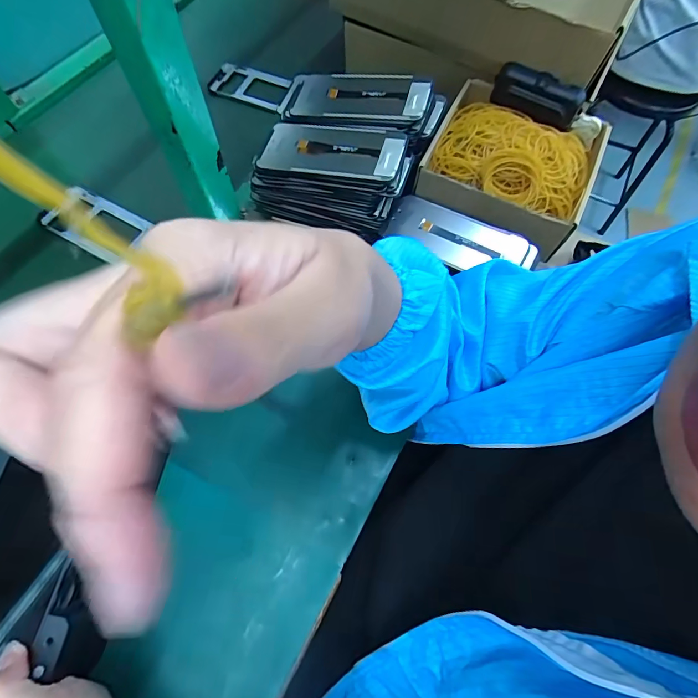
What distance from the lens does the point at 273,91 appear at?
637mm

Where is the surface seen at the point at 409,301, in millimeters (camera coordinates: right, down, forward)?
(39, -31, 253)

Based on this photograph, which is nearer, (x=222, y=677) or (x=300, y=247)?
(x=300, y=247)

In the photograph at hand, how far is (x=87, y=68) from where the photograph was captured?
598 mm

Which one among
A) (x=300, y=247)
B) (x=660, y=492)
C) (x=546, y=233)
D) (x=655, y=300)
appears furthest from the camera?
(x=546, y=233)

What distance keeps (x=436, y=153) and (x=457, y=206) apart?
7.1 cm

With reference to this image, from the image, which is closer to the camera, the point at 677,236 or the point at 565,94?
the point at 677,236

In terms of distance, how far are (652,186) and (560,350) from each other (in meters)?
1.998

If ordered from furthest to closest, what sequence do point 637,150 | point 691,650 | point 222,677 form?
point 637,150 > point 222,677 > point 691,650

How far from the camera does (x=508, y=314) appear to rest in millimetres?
303

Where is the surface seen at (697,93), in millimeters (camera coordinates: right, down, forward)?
(1026, -752, 1147)

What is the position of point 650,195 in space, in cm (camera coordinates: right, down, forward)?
(132.5, -67.5, 171.1)

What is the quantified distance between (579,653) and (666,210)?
218.8cm

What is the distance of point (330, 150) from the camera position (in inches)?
16.79

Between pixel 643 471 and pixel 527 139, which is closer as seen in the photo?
pixel 643 471

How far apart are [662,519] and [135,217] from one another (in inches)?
23.49

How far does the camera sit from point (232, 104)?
611 millimetres

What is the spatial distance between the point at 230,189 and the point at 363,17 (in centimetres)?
32.0

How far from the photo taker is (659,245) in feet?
0.831

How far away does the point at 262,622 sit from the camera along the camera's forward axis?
0.340 m

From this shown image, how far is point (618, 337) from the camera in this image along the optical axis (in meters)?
0.245

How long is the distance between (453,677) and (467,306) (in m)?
0.268

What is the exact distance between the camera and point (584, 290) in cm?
27.7
